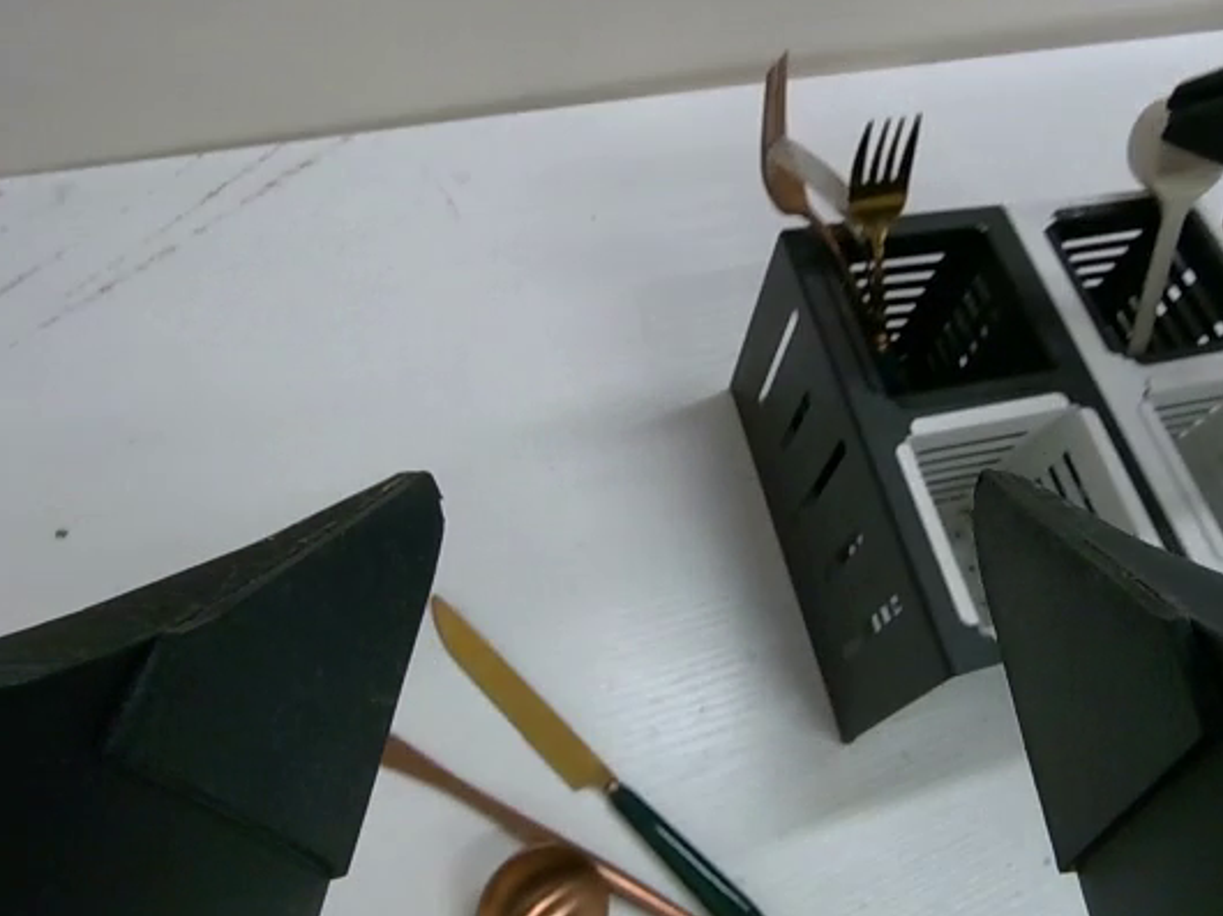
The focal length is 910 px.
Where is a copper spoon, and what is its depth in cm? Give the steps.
Location: (548, 889)
Edges: (485, 888), (608, 888)
Size in pixels = 608 - 485 = 123 px
Physical size ≈ 4.5 cm
Distance = focal length × physical size / size in pixels = 910 × 4.5 / 123 = 33.3 cm
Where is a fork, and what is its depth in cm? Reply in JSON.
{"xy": [880, 174], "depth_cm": 33.7}
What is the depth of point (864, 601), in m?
0.351
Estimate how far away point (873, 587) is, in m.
0.338
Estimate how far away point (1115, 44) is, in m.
0.698
